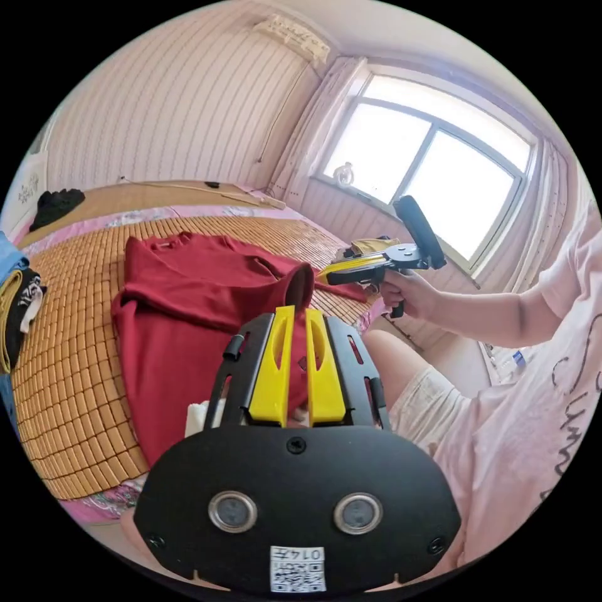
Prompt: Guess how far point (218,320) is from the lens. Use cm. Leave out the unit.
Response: 34.8

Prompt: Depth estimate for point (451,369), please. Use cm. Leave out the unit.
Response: 103.1

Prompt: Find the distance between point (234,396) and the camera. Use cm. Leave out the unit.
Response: 6.4

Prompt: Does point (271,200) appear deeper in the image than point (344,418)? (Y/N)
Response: Y

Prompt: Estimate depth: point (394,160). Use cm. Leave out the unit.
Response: 129.4

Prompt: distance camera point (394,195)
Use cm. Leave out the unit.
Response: 144.1

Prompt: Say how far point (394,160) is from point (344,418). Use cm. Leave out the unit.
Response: 219.8

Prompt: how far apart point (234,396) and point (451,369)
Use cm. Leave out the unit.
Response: 158.9

